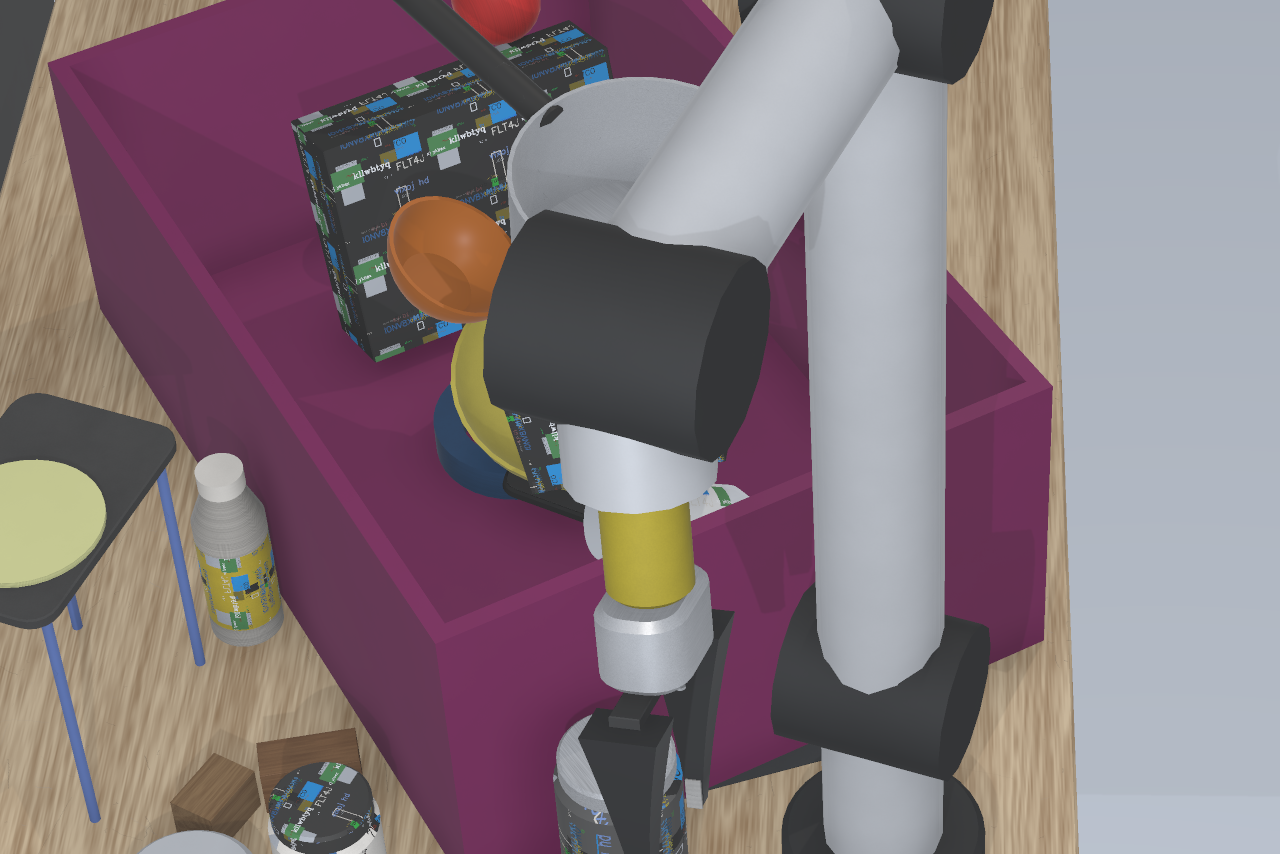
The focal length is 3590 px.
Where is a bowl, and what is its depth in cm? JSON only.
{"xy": [446, 257], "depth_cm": 236.2}
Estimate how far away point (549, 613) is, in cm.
200.9
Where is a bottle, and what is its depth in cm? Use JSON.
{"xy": [235, 554], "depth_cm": 222.7}
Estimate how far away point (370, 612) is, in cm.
209.7
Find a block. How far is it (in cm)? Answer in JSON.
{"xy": [217, 798], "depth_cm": 215.4}
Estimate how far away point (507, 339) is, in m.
1.541
